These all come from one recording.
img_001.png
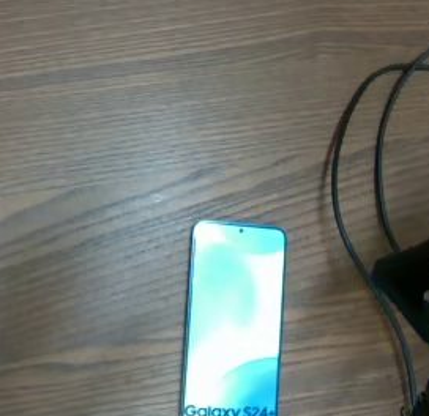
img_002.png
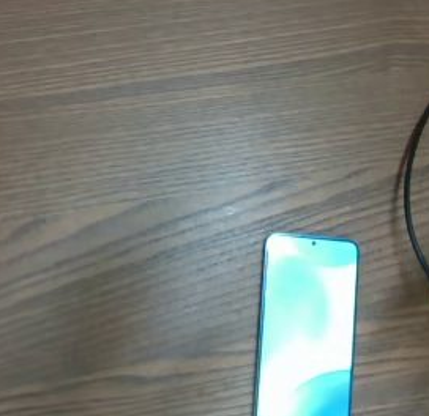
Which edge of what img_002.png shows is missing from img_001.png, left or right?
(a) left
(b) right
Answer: a
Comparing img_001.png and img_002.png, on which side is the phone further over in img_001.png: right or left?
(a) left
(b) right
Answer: a
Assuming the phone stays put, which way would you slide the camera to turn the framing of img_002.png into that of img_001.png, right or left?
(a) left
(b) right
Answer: b
